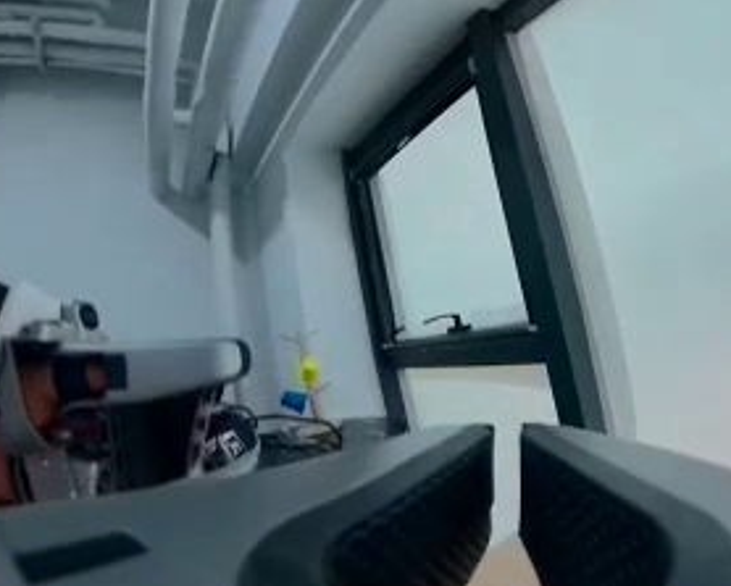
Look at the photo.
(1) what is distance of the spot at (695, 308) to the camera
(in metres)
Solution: 0.587 m
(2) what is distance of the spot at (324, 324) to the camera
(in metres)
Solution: 1.572 m
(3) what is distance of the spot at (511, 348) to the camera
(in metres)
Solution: 0.992 m
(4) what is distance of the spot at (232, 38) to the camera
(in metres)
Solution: 1.171 m
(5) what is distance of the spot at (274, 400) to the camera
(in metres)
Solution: 2.090 m
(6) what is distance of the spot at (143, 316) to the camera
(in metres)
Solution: 2.247 m
